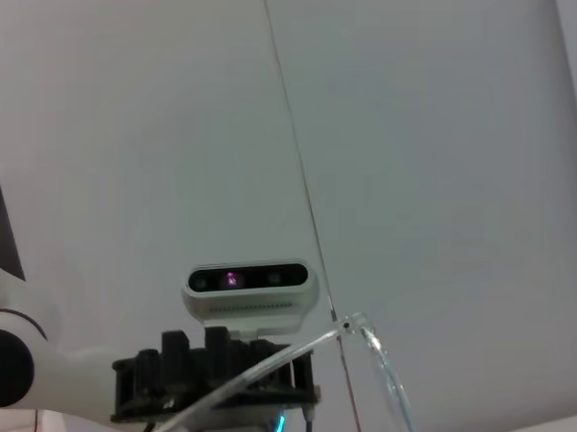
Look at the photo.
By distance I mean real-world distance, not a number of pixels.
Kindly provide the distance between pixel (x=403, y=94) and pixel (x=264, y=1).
21.6 centimeters
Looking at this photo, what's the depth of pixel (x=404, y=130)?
80.3 centimeters
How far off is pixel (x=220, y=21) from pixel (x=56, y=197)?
30.8 centimeters
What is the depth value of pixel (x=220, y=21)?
78.5 centimeters
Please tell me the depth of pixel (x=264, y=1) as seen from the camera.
78.8 centimeters
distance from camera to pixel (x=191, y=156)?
78.5 centimeters
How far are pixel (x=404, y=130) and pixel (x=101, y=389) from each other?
52.6 centimeters
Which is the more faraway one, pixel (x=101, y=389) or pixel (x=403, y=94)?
Pixel (x=403, y=94)
